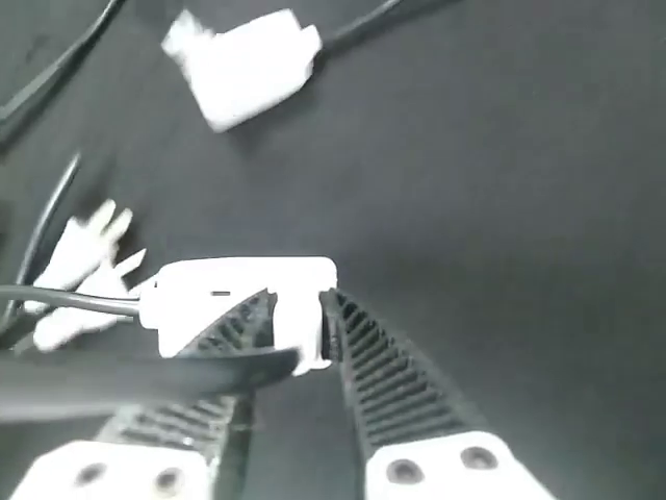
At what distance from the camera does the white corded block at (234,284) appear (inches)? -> It's 5.2 in away.
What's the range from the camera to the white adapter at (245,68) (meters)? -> Roughly 0.204 m from the viewpoint.
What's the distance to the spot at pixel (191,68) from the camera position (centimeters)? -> It's roughly 20.6 cm from the lens.
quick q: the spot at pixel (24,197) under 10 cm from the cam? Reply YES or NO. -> NO
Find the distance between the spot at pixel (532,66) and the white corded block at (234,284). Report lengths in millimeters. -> Straight line: 185 mm.
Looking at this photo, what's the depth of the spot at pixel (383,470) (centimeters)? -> It's about 7.4 cm away.
